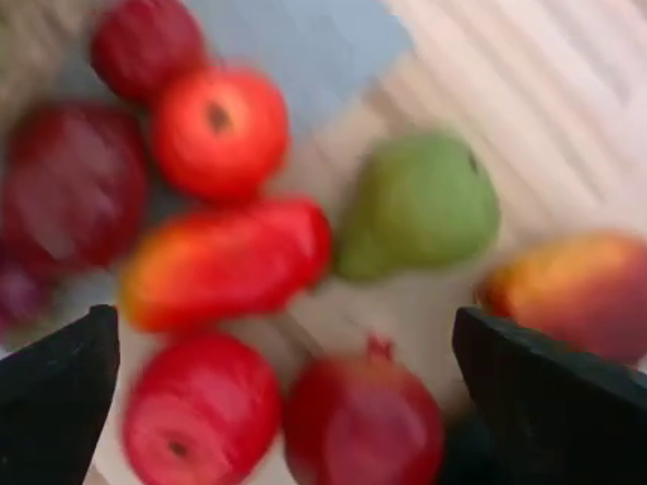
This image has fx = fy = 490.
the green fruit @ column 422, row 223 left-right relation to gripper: right
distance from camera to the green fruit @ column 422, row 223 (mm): 225
